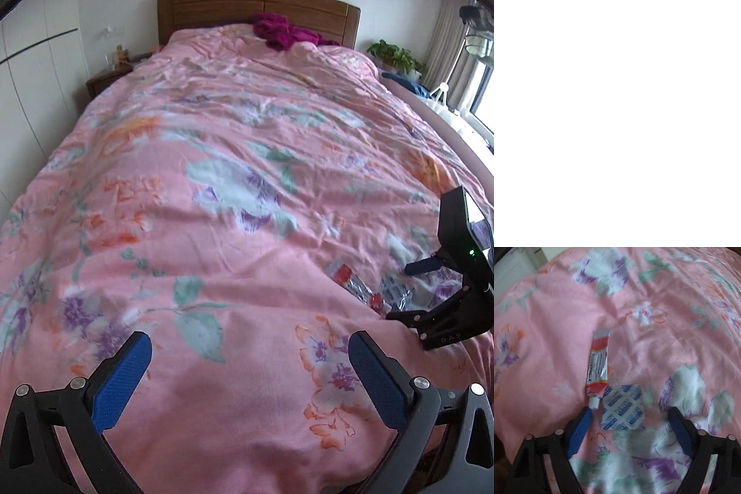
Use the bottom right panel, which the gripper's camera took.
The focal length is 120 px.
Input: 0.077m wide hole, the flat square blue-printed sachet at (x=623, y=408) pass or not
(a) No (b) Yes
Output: (b)
